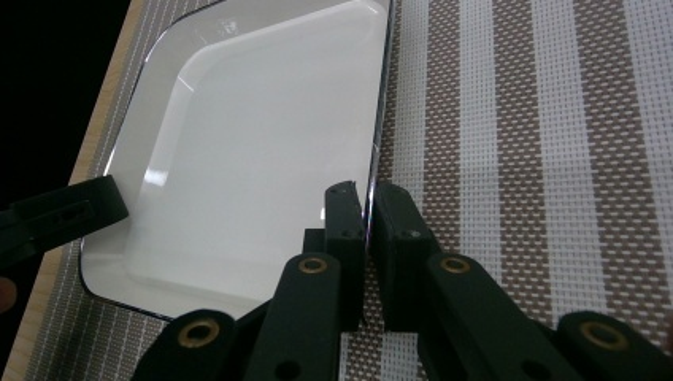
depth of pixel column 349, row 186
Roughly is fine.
Its depth is about 94 millimetres.

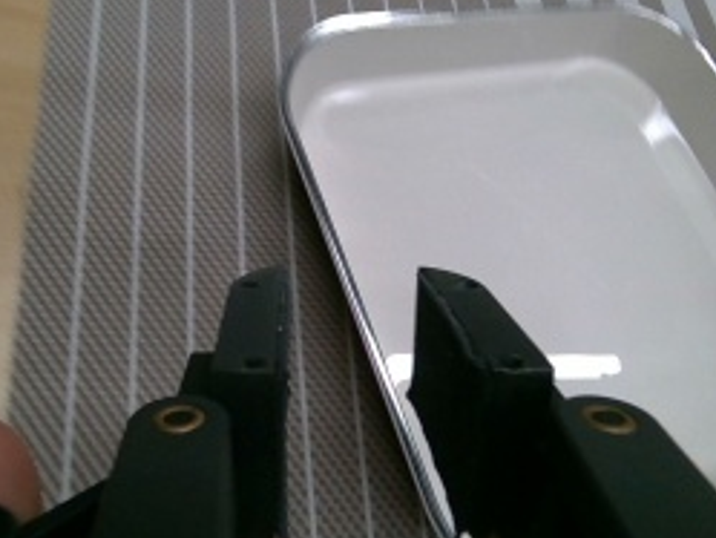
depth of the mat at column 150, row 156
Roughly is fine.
Its depth is about 155 millimetres.

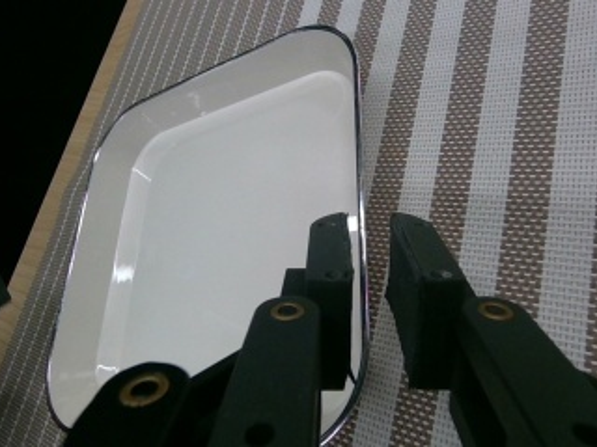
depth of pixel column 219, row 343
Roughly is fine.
Its depth is about 155 millimetres.

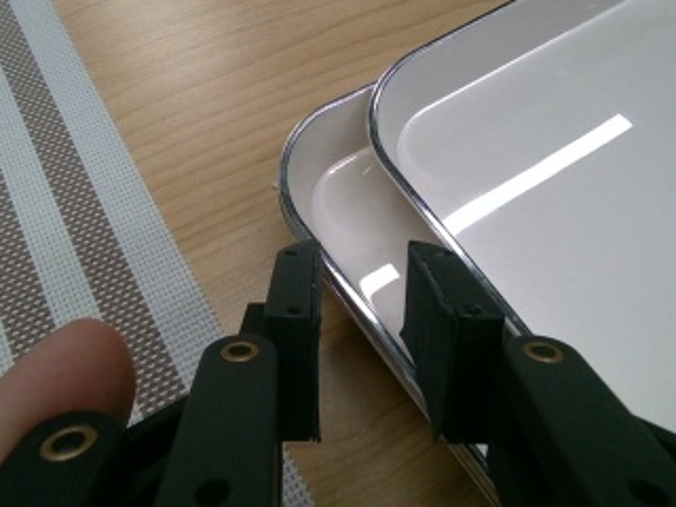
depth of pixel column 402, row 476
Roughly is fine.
Its depth is about 109 millimetres.

